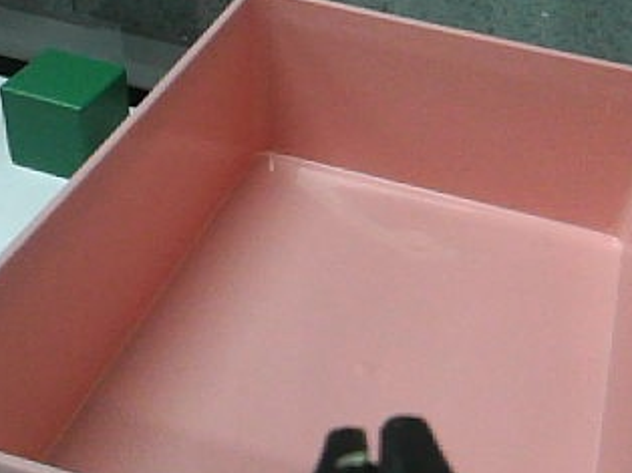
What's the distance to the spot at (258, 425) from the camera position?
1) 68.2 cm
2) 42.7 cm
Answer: 2
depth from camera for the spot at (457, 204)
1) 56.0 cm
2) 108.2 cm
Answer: 1
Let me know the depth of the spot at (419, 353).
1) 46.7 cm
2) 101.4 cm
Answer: 1
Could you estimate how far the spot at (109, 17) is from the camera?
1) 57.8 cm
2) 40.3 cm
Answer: 1
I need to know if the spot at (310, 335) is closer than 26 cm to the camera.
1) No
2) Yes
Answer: 1
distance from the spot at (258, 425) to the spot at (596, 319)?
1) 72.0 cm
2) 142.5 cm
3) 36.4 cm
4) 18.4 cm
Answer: 4
